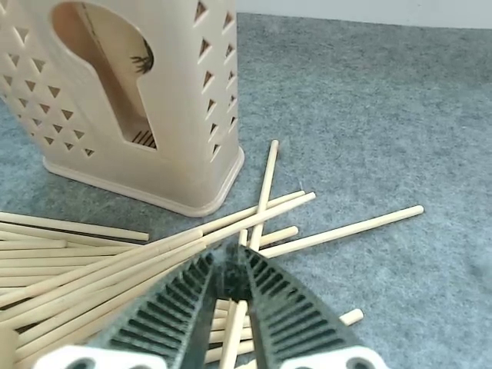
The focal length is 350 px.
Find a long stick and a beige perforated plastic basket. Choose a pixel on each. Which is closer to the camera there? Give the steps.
Long stick: at (5, 217), depth ~ 22.1 cm
Beige perforated plastic basket: at (164, 150), depth ~ 18.8 cm
Compare the depths: 18.8 < 22.1
Answer: beige perforated plastic basket
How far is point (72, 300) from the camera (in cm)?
17.7
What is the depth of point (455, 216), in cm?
22.9
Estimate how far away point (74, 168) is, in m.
0.242
